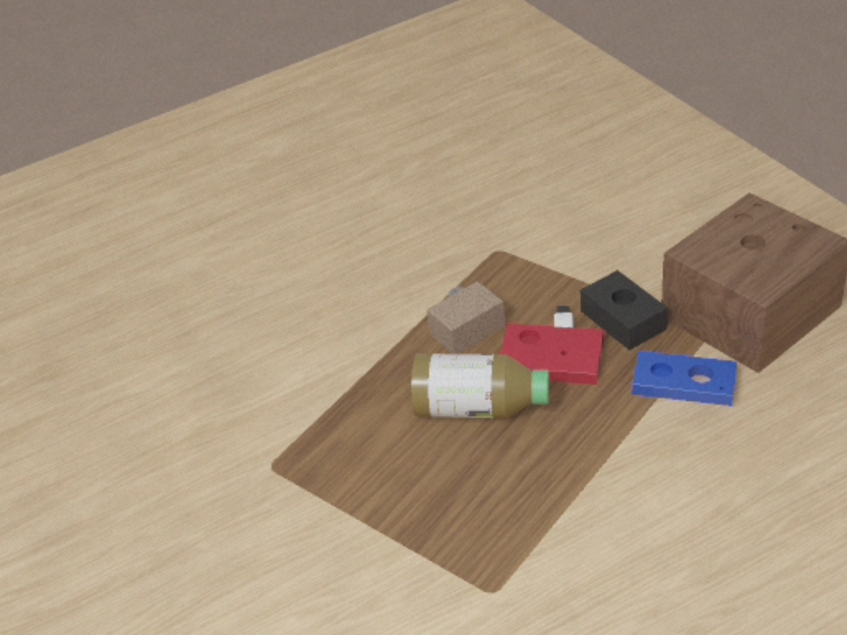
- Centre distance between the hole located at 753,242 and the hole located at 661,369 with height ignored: 0.127 m
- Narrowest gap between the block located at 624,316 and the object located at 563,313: 0.010 m
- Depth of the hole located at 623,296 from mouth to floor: 0.013 m
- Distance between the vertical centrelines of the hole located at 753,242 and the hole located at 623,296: 0.114 m
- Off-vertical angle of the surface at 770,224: 90°
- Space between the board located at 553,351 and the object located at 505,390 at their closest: 0.014 m
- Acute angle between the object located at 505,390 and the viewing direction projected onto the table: 79°
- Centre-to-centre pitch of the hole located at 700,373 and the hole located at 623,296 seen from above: 0.108 m
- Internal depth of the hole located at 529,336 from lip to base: 0.008 m
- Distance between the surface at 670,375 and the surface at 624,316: 0.075 m
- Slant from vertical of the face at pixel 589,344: 90°
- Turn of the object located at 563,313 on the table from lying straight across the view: 87°
